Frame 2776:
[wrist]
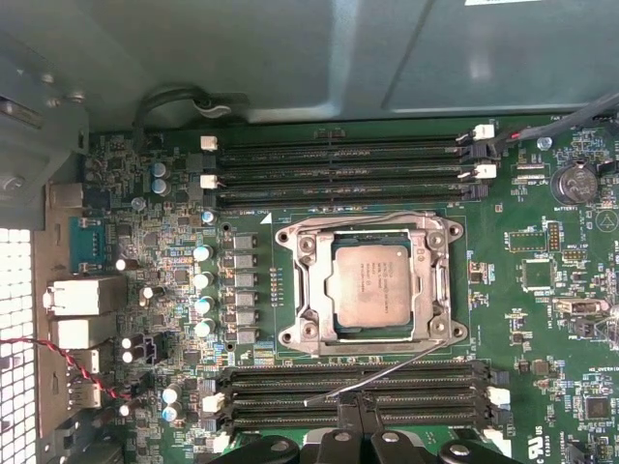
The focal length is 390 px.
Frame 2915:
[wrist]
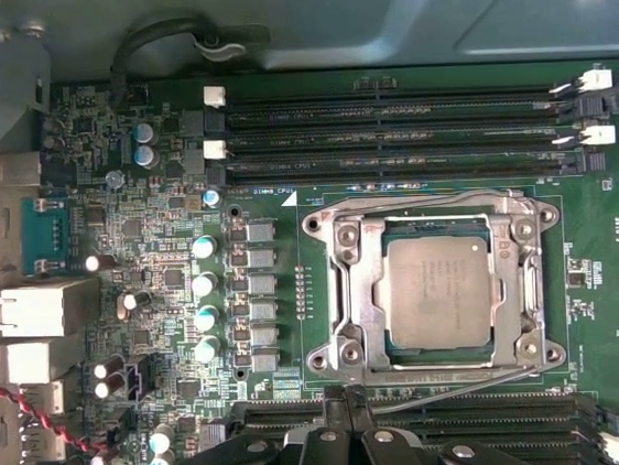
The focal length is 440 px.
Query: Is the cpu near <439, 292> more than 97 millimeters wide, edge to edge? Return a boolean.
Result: False
